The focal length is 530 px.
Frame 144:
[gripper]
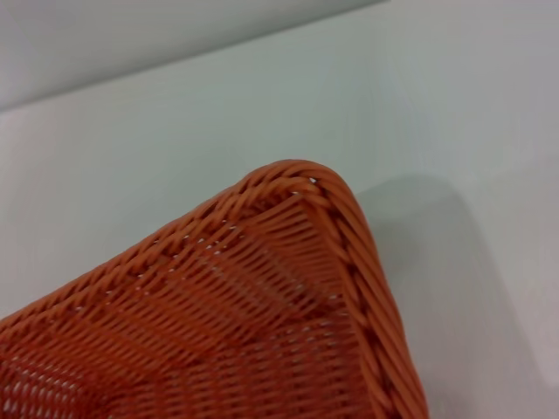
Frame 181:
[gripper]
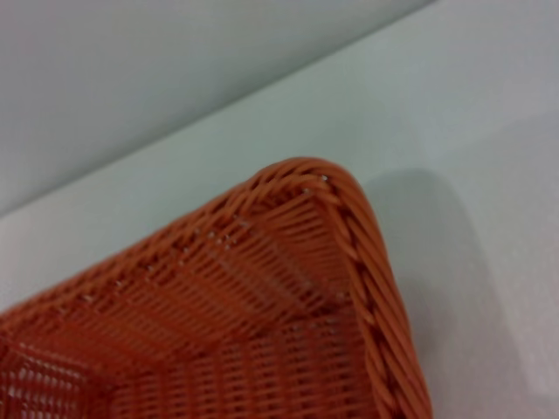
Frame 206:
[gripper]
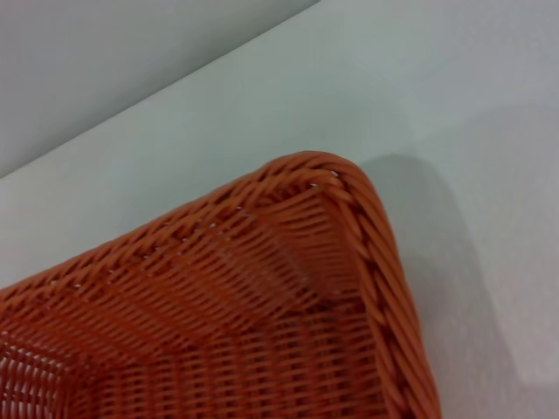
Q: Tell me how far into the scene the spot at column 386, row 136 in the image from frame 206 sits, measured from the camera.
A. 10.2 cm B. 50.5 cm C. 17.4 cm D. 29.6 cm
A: D
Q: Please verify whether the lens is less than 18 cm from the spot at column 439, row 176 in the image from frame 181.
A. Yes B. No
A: B
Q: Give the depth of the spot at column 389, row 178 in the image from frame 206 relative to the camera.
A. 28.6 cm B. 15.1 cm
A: A
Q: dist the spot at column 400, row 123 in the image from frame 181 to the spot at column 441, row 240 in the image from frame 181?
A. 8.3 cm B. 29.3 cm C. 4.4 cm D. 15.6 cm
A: A
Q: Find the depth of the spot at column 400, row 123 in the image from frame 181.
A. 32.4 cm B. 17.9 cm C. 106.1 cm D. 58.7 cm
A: A
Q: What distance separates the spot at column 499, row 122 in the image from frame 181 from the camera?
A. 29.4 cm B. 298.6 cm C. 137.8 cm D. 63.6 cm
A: A
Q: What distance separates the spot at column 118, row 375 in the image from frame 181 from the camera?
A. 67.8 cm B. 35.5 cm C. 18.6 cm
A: B
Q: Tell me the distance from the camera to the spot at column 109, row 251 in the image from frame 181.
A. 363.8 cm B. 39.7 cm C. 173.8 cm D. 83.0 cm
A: B
